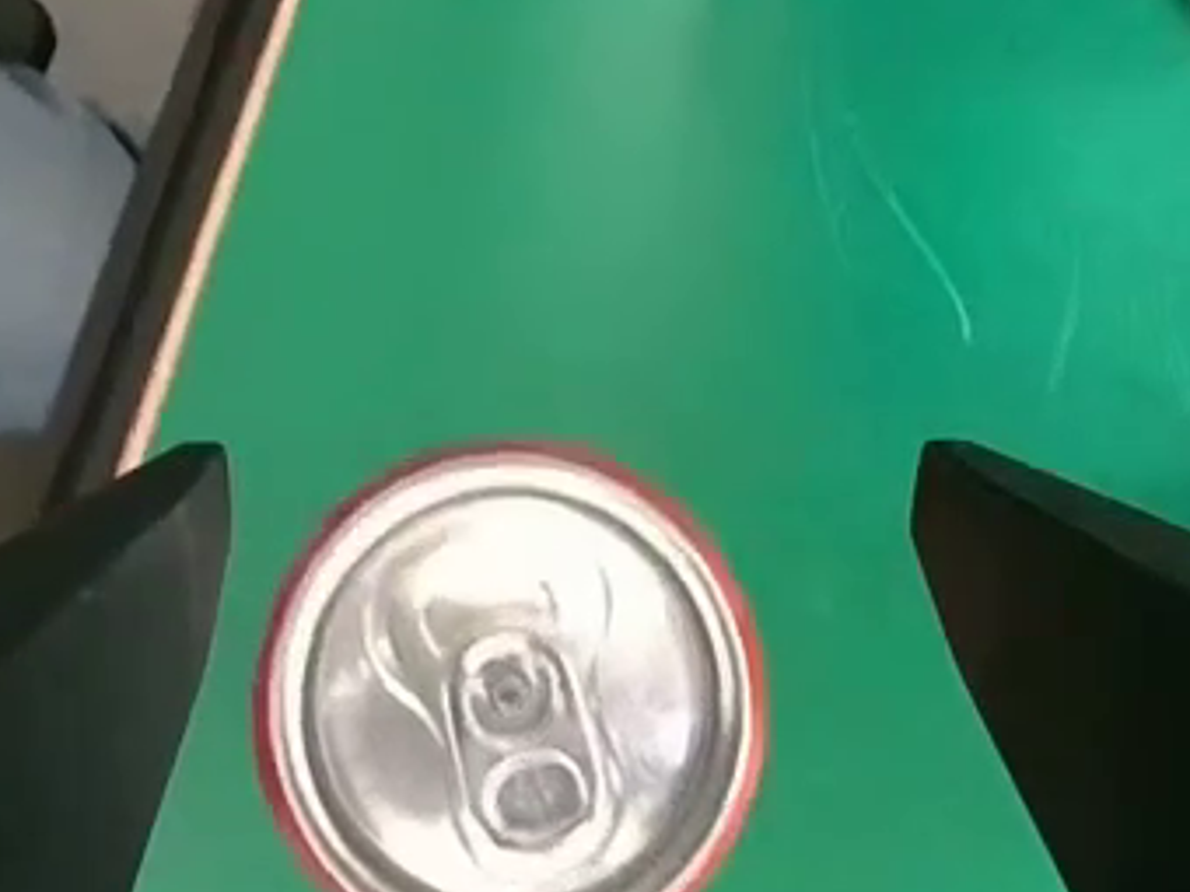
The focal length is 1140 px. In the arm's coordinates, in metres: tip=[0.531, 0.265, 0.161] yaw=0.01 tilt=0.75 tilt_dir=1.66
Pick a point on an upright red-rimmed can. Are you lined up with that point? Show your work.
Upright red-rimmed can: pixel (505, 694)
Where the gripper would land if lowered straight down: (593, 542)
Offset right in the picture ≈ -0.010 m
Offset up in the picture ≈ -0.017 m
Picture right, in the arm's axes = (cos(yaw), sin(yaw)) = (cos(0.01), sin(0.01)) = (1.000, 0.010)
Picture up, in the arm's axes = (-sin(yaw), cos(yaw)) = (-0.010, 1.000)
Move = offset right · picture right + offset up · picture up = -0.010 · (1.000, 0.010) + (-0.017) · (-0.010, 1.000) = (-0.010, -0.017) m
Target = tip + move = (0.531, 0.265) + (-0.010, -0.017) = (0.521, 0.248) m
Length of the move = √((-0.010)² + (-0.017)²) = 0.01972 m
Lined up (within 0.02 m)? 0.01972 < 0.02, so yes
